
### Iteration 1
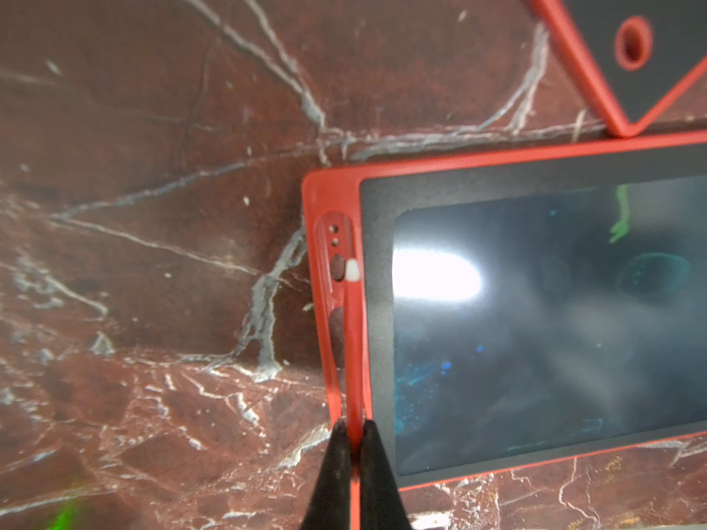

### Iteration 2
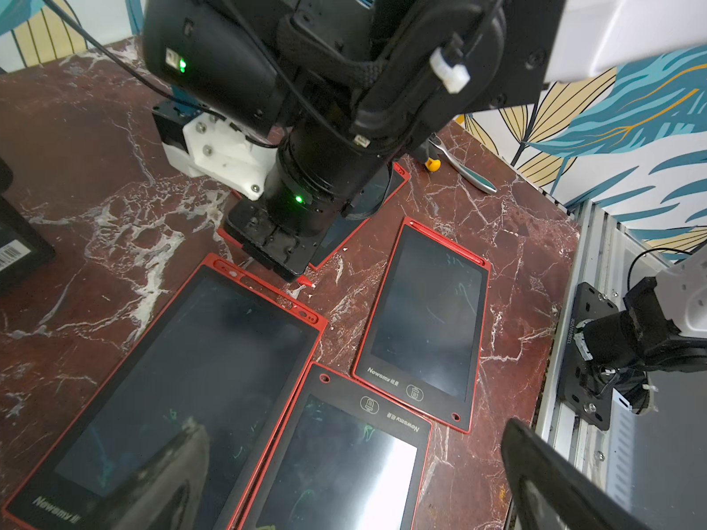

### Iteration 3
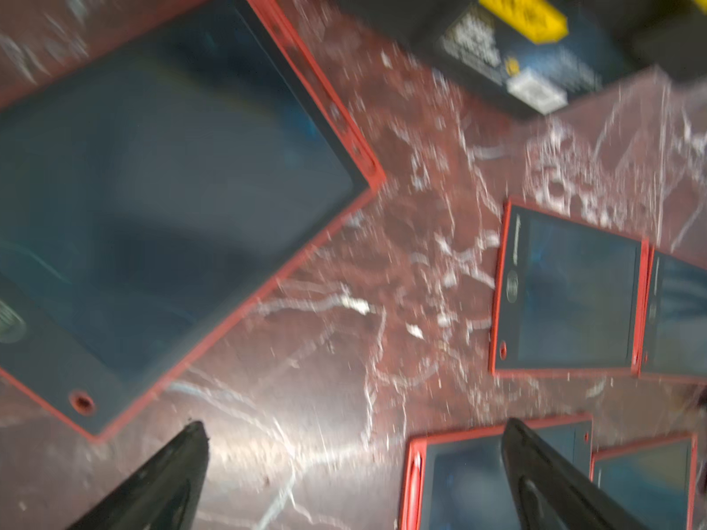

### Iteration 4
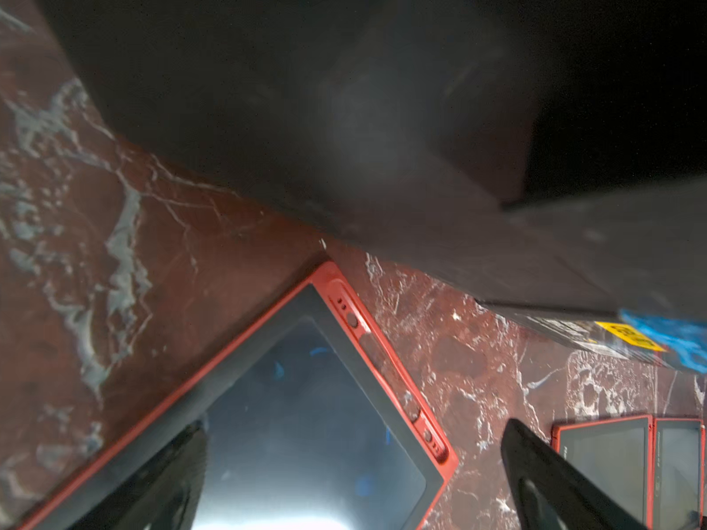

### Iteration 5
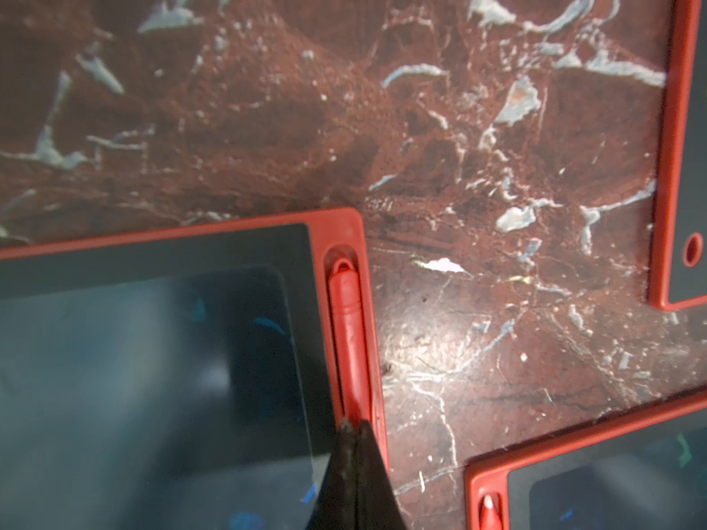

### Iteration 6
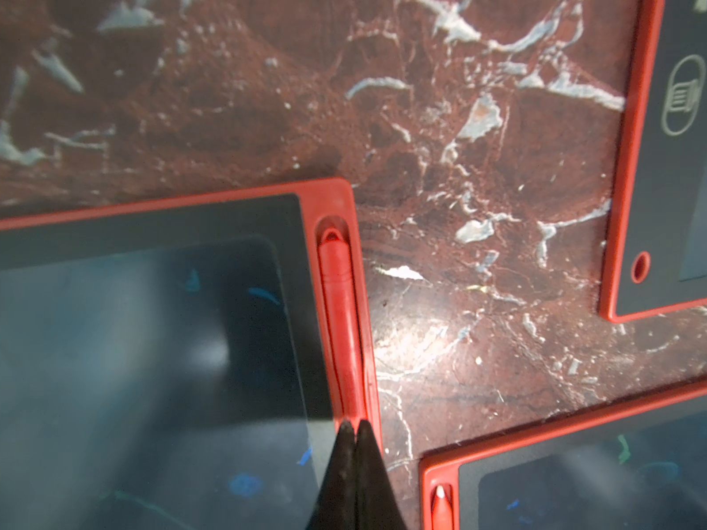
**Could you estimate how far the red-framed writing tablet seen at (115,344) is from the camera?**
about 8.6 centimetres

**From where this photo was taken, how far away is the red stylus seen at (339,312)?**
about 9.2 centimetres

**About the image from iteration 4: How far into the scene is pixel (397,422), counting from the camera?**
about 15.9 centimetres

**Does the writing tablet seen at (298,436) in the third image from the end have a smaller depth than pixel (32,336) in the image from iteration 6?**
nope

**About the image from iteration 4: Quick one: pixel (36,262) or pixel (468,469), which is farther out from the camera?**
pixel (468,469)

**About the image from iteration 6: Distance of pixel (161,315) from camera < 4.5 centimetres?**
nope

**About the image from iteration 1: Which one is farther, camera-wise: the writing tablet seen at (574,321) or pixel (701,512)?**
pixel (701,512)

